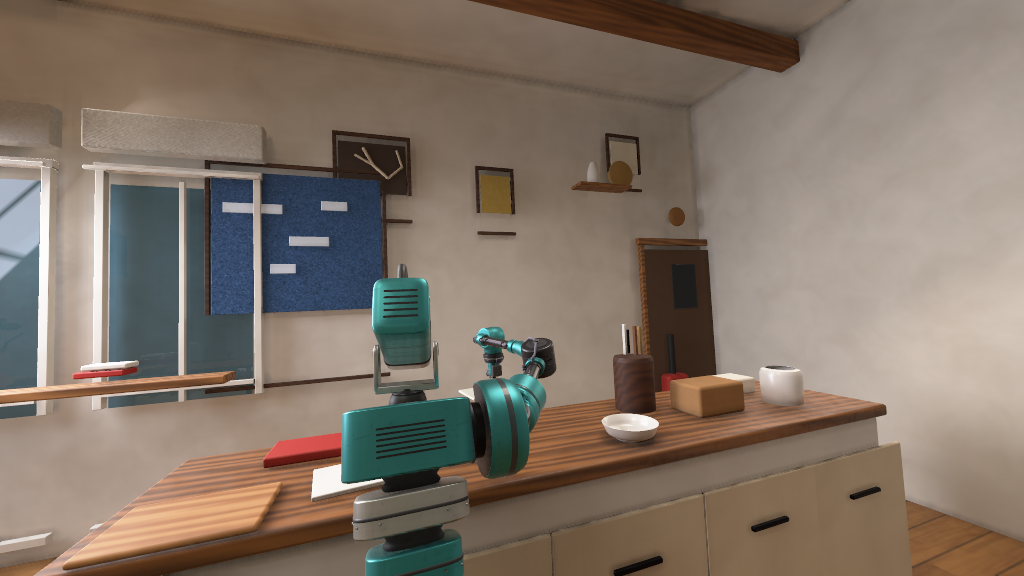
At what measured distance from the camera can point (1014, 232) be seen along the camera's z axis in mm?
2007

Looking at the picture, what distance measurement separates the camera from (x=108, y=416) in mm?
2353

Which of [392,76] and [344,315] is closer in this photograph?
[344,315]

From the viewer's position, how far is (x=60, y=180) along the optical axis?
2.346 m

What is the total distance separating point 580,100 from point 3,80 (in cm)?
408.4

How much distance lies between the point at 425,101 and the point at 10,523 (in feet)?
12.564

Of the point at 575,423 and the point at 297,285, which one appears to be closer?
the point at 575,423

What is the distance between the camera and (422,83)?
3.135 meters

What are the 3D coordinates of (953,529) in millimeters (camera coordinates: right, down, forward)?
(2550, 1395, 2137)

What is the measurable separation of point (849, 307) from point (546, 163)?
263.8cm

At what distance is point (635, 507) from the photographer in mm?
1205

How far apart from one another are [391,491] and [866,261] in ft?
11.215

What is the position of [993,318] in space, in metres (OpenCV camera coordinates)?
(2.712, 0.172, 2.084)

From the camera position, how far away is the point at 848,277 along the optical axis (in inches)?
107.50

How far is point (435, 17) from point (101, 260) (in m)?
2.715

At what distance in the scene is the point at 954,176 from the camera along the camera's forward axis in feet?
7.259

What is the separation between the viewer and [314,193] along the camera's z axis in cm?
275.2

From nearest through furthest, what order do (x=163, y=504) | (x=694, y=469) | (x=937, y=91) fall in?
(x=163, y=504) → (x=694, y=469) → (x=937, y=91)

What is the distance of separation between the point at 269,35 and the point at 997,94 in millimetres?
4639

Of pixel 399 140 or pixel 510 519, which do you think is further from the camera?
pixel 399 140

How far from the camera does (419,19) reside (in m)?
2.683

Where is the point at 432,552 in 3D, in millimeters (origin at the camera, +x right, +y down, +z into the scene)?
(-127, 421, 589)

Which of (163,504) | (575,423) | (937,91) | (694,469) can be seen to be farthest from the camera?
(937,91)
